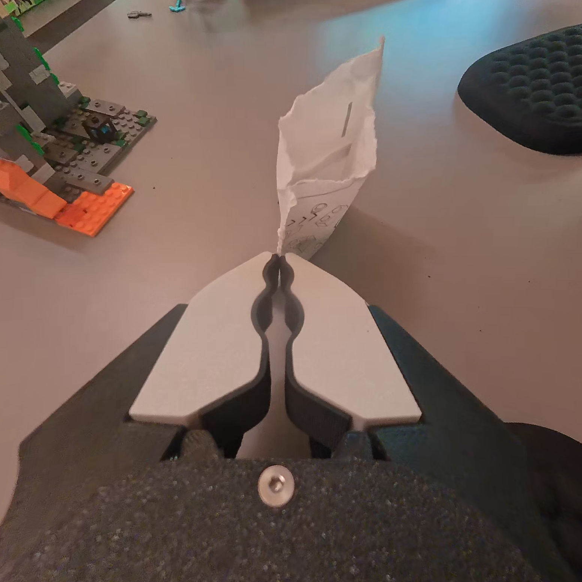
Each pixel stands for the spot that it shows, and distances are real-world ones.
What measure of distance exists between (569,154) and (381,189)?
15.1cm

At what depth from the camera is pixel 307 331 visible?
0.086 metres

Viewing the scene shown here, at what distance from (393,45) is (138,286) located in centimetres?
35.2

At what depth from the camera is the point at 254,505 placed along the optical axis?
48 millimetres

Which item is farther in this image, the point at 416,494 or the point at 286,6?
the point at 286,6

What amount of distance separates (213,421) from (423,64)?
0.373m

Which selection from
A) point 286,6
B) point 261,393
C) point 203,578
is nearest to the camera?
point 203,578

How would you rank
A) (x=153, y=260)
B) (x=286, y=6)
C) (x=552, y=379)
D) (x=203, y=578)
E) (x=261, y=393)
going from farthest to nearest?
1. (x=286, y=6)
2. (x=153, y=260)
3. (x=552, y=379)
4. (x=261, y=393)
5. (x=203, y=578)

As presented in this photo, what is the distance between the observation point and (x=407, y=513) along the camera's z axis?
0.159ft

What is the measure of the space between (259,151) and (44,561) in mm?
254

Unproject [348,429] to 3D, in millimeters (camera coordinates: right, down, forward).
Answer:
(12, 29, 66)

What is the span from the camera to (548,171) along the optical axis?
0.746 ft

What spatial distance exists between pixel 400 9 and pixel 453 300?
0.376 meters

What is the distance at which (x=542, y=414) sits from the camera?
15.6 cm

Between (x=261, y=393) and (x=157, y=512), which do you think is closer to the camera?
(x=157, y=512)

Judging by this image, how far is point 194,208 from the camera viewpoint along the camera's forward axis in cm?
21.8

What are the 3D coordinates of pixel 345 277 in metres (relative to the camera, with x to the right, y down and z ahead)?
(0.034, -0.009, 0.191)

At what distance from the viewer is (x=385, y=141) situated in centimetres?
24.6

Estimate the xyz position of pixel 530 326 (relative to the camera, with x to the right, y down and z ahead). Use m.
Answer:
(0.135, 0.020, 0.176)

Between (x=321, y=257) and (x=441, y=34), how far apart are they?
317 mm

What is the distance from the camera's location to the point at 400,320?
0.585 ft

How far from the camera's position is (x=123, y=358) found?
75 mm

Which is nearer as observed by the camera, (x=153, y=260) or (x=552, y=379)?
(x=552, y=379)
